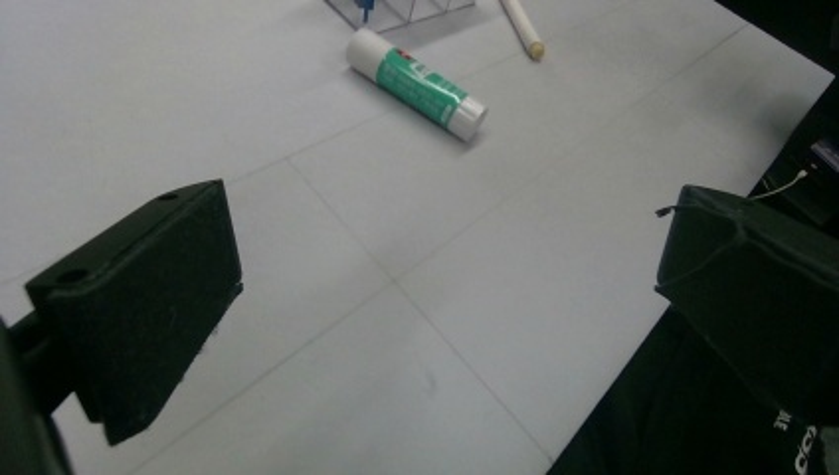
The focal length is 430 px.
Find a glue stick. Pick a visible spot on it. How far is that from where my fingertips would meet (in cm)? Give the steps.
Where the fingertips would meet: at (438, 218), depth ≈ 10.8 cm
Glue stick: at (388, 66), depth ≈ 26.7 cm
Forward = object depth - fingertip depth = 26.7 - 10.8 = 15.9 cm
Right of the fingertips ≈ -2.4 cm
Down from the fingertips ≈ -10.2 cm
Distance = √(forward² + right² + down²) = √(15.9² + (-2.4)² + (-10.2)²) = 19.0 cm
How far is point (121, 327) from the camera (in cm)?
5.9
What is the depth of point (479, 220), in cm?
24.7
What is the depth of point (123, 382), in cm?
6.0
